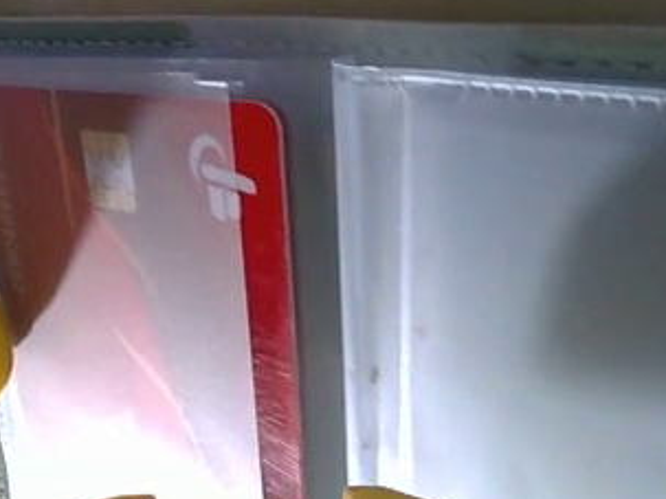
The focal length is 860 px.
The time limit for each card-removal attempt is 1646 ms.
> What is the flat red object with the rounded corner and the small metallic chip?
It is a chip card, like a bank card.
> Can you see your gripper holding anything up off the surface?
No, only small yellow-orange tips show at the edges of the view, and nothing is seen lifted between them.
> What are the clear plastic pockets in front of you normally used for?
They are normally used for holding and protecting cards or similar flat items.
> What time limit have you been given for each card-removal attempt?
The time limit for each attempt is 1646 ms.
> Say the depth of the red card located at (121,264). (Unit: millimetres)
~115 millimeters.
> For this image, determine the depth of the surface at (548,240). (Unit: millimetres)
~86 millimeters.
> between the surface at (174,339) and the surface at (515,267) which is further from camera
The surface at (174,339).
